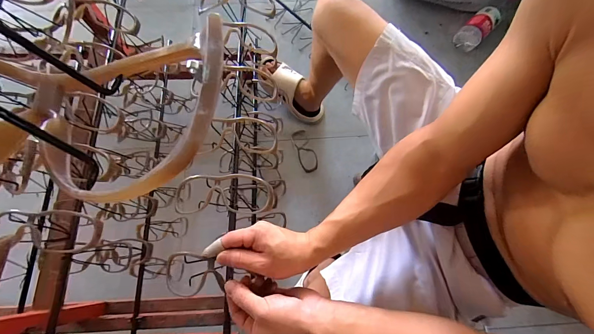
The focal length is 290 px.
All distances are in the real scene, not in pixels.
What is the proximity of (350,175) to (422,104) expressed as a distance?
1.565 ft

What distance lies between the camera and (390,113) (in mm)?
513

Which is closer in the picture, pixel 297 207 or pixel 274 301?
pixel 274 301

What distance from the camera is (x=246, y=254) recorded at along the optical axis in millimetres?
366

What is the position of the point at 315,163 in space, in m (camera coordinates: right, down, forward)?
(0.062, -0.012, 0.952)

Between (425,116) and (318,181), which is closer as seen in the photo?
(425,116)

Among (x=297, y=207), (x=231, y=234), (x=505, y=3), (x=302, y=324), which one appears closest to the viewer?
(x=302, y=324)

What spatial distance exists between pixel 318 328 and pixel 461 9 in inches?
52.71

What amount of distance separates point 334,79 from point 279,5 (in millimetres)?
725

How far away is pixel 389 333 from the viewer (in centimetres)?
34.4

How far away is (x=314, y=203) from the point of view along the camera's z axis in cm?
92.1

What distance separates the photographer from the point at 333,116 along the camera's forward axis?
1.021 metres

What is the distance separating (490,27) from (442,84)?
84.4cm

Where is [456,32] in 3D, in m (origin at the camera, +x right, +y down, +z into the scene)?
(0.633, -0.531, 1.147)

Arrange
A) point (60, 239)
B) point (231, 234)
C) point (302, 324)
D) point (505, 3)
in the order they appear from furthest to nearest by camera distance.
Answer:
point (505, 3) > point (60, 239) > point (231, 234) > point (302, 324)

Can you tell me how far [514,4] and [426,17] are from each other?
34.3 cm

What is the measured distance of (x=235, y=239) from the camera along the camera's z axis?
0.371m

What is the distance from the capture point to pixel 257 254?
14.37 inches

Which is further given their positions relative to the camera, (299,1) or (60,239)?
(299,1)

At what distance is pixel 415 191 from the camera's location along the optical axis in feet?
1.189

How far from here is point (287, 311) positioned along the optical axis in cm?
34.5

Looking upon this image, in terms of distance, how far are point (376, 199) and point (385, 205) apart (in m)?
0.013

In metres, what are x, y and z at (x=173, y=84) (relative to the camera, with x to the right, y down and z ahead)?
(-0.423, -0.283, 0.997)
